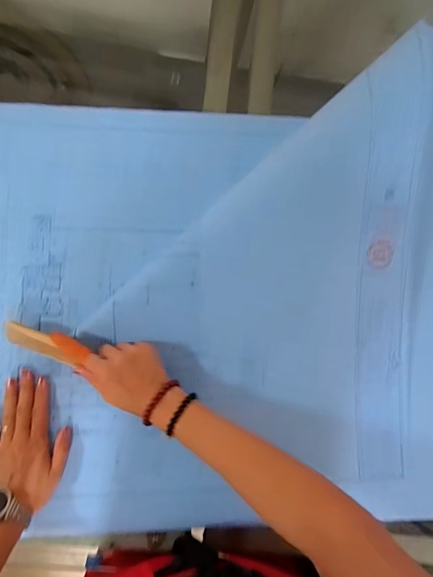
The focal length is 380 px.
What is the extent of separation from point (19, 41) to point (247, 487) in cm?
182.7

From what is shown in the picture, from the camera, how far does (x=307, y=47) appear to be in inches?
56.07

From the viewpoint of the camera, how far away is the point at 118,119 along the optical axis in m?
0.592

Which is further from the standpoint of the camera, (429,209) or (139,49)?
(139,49)

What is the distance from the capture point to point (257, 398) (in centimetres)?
54.3

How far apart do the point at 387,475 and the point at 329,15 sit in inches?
56.86

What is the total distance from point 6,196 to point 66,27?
4.555ft

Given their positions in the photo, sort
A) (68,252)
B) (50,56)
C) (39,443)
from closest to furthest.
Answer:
(39,443) < (68,252) < (50,56)

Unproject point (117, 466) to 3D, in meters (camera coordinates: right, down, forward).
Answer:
(-0.136, 0.245, 0.503)

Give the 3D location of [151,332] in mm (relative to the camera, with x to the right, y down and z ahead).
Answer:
(-90, 61, 514)

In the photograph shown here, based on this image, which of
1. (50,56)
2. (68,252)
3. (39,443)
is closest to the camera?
(39,443)

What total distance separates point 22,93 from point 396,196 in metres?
1.830

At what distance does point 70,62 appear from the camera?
63.82 inches

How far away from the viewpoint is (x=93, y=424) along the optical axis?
510 mm

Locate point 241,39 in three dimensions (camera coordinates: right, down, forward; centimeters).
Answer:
(3.9, -40.2, 62.6)

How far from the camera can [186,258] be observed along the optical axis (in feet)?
1.687

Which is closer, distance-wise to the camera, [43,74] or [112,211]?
[112,211]

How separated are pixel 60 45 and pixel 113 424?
1.661m

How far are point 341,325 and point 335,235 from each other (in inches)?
5.08

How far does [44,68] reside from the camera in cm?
160.0

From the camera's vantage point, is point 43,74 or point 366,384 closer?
point 366,384

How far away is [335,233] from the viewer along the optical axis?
539 mm

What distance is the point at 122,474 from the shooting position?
0.501m
